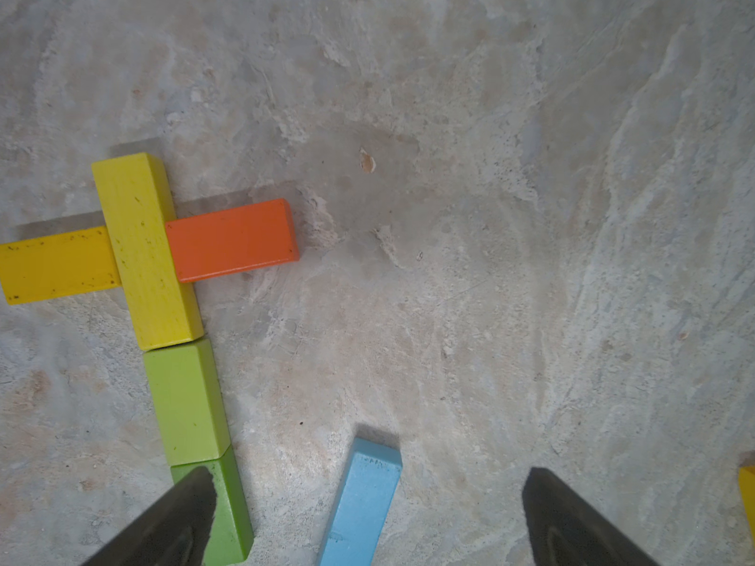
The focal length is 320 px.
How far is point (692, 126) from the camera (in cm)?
17.0
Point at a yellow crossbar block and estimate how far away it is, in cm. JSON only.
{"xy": [54, 265], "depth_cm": 16.3}
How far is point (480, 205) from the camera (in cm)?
17.4
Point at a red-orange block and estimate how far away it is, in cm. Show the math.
Location: (231, 240)
Edges: (171, 253), (293, 228)
Apparent size = √((293 − 171)² + (253 − 228)²) = 125 px
Real size ≈ 6.4 cm
Distance from the camera = focal length × real size / apparent size = 320 × 6.4 / 125 = 16.4 cm
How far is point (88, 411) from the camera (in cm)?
18.7
